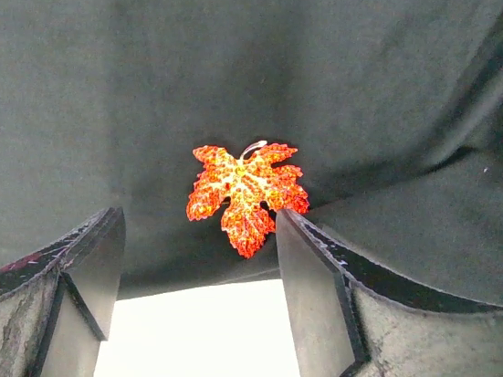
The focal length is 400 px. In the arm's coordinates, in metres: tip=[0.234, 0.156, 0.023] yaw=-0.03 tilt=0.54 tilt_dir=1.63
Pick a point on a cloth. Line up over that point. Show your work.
Cloth: at (28, 93)
Where the gripper would land: (197, 211)
Offset right in the picture ≈ -0.062 m
Offset up in the picture ≈ 0.043 m
Picture right, in the arm's axes = (cos(yaw), sin(yaw)) = (cos(-0.03), sin(-0.03)) = (1.000, -0.030)
Picture up, in the arm's axes = (-sin(yaw), cos(yaw)) = (0.030, 1.000)
Move = offset right * picture right + offset up * picture up = -0.062 * (1.000, -0.030) + 0.043 * (0.030, 1.000) = (-0.061, 0.045) m
Goal = tip + move = (0.234, 0.156) + (-0.061, 0.045) = (0.173, 0.201) m
Distance to move = sqrt((-0.061)^2 + 0.045^2) = 0.076 m
Lined up before the move (within 0.02 m)? 0.076 >= 0.02, so no
